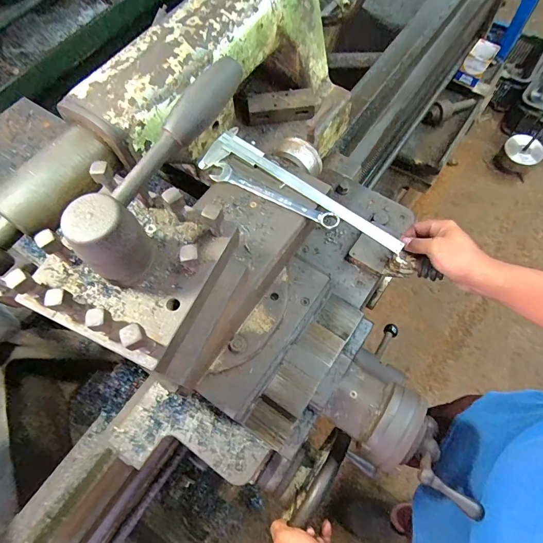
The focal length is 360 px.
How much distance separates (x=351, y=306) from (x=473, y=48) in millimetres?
1154

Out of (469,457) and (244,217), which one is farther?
(469,457)

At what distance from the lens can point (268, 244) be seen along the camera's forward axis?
1.455ft

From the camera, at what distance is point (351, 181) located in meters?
0.62

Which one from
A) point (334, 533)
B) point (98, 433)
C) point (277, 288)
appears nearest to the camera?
point (277, 288)

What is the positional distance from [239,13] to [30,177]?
0.33 m

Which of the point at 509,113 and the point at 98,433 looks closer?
the point at 98,433

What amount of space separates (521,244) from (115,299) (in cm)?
179.6

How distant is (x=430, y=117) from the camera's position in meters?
1.25

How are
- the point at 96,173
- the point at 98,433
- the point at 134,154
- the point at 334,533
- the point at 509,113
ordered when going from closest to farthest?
the point at 96,173, the point at 134,154, the point at 98,433, the point at 334,533, the point at 509,113

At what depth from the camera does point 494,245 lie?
162.0 cm

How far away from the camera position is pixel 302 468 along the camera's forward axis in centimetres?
55.5

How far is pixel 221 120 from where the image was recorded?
21.94 inches

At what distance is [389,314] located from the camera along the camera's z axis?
1483 millimetres

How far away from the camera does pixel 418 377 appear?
1397 millimetres

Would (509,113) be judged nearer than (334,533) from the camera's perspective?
No

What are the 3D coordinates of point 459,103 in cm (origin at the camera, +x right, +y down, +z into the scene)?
(65.2, -58.2, 125.5)

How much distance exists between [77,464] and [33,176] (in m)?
0.40

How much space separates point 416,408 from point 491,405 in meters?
0.26

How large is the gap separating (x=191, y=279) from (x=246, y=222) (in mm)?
175

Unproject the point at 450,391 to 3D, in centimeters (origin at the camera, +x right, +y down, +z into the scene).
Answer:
(67.7, 45.5, 136.8)

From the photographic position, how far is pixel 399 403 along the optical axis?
0.44 m

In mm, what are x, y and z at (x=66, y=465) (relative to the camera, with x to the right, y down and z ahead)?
(-293, 277, 516)
